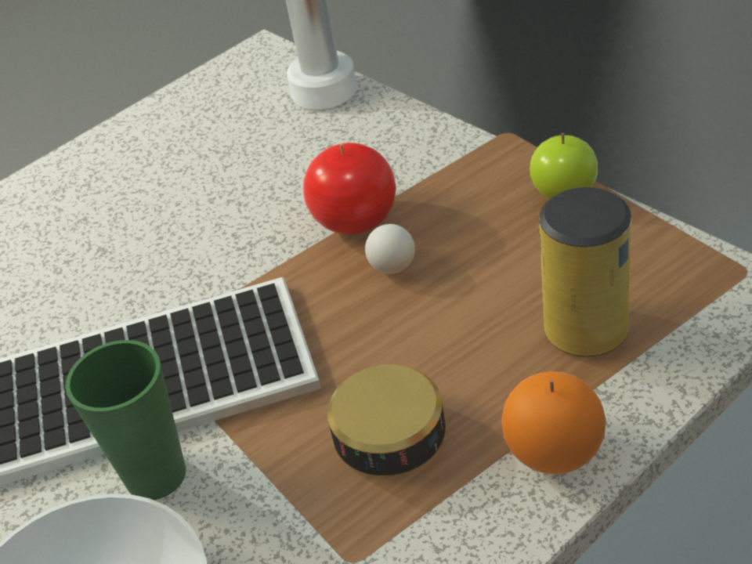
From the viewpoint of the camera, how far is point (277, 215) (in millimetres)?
1067

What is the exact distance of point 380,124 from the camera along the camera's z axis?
3.790ft

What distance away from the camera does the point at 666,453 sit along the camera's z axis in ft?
2.679

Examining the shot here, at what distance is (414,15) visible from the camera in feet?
8.468

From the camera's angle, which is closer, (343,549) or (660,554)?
(343,549)

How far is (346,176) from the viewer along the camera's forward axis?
3.212ft

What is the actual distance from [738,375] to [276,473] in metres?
0.353

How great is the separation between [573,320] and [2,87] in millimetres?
2059

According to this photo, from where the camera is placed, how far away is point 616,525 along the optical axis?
4.976 ft

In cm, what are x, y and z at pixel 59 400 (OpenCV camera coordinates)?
(-25.1, 9.4, 90.2)

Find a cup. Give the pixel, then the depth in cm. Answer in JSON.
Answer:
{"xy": [132, 423], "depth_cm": 77.0}

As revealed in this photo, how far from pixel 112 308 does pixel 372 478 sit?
314mm

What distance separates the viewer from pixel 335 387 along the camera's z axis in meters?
0.896

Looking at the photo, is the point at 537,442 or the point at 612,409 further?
the point at 612,409

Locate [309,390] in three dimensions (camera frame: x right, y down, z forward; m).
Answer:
(-0.053, 0.085, 0.892)

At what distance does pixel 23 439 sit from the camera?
0.880 metres

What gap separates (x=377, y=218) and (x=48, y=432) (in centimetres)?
33.1

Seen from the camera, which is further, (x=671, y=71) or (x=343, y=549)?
(x=671, y=71)
